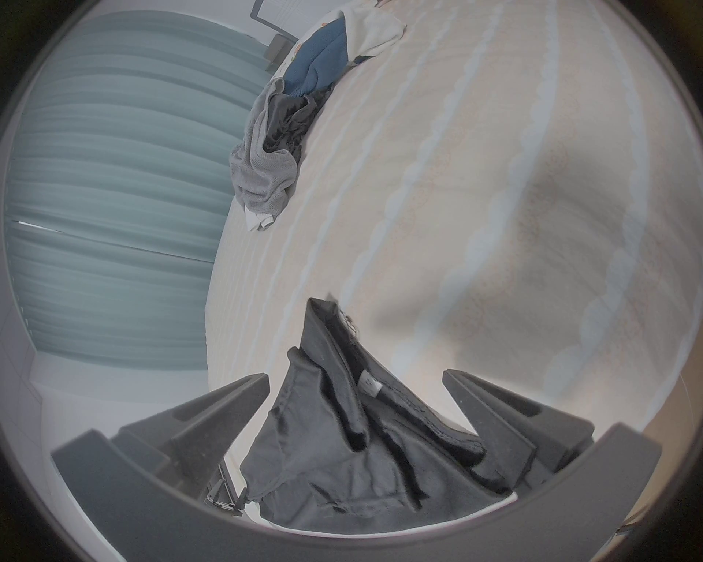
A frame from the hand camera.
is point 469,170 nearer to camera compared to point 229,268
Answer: yes
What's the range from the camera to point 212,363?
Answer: 79 cm, roughly.
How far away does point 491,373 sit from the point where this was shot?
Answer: Somewhere near 8 cm.
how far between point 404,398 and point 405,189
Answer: I get 16 cm.
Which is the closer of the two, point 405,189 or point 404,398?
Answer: Point 404,398 is closer.
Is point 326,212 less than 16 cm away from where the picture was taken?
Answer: no
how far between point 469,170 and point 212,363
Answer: Around 115 cm.
